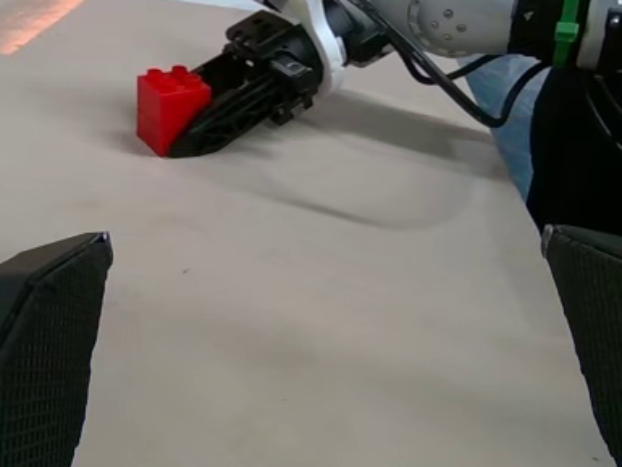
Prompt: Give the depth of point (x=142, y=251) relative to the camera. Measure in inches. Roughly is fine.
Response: 11 in.

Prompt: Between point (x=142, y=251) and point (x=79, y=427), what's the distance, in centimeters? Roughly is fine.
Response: 20 cm.

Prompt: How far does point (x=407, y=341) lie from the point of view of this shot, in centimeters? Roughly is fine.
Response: 25 cm.

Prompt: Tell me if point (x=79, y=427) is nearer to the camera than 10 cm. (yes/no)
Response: Yes.

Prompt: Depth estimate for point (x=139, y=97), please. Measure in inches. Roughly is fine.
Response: 14 in.

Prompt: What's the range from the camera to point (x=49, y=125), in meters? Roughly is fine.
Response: 0.36 m.

